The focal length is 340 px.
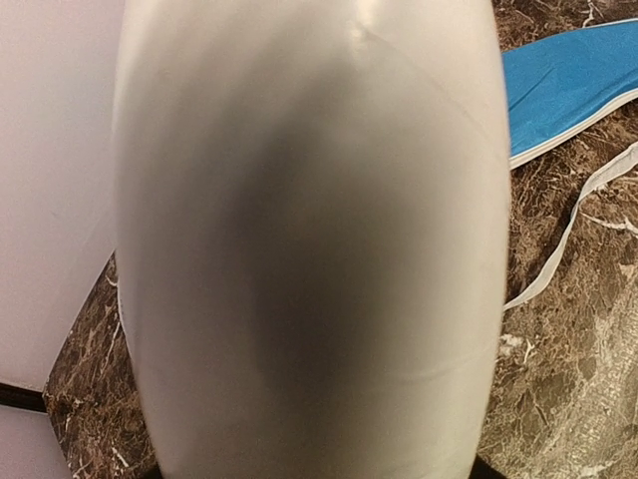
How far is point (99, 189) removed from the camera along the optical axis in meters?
0.460

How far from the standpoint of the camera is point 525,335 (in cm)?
21.2

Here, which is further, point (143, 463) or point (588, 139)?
point (143, 463)

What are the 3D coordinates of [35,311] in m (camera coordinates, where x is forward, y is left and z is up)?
(0.435, 0.459, -0.119)

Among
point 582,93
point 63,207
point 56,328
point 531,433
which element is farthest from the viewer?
point 56,328

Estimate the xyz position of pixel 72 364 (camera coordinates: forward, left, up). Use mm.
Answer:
(428, 378, -197)

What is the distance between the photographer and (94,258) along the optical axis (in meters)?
0.495

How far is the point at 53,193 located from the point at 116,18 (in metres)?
0.273

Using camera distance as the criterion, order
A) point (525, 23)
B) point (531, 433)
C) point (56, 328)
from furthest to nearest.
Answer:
point (56, 328), point (525, 23), point (531, 433)

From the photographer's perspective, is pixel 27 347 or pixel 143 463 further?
pixel 27 347

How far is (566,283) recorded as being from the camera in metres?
0.210

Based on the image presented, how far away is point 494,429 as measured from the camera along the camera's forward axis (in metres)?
0.193

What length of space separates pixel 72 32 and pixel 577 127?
0.607m

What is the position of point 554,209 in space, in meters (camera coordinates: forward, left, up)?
(0.236, -0.206, 0.027)

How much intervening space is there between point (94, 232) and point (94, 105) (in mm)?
202

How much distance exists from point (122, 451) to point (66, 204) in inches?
14.17

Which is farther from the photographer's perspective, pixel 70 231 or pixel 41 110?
pixel 70 231

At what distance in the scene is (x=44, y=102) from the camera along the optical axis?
0.346m

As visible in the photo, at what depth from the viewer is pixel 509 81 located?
0.276m

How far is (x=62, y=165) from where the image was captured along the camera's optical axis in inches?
15.82

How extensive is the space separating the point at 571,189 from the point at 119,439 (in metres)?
0.557

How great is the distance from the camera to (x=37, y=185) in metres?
0.382

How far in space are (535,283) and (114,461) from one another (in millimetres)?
495
